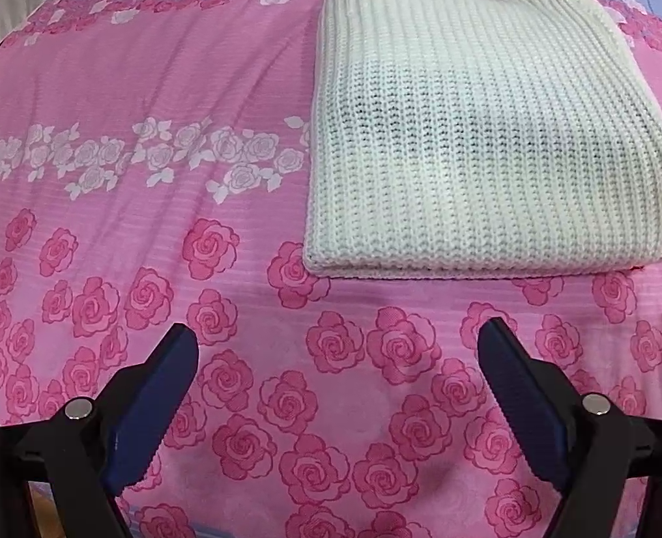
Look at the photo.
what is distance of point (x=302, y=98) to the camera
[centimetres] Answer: 27.5 centimetres
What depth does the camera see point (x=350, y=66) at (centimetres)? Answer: 20.6 centimetres
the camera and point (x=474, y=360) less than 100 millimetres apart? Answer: no
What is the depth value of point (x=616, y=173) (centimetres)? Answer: 17.8 centimetres
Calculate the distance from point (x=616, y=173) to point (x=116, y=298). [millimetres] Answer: 299 millimetres
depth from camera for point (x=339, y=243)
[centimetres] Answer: 19.4 centimetres
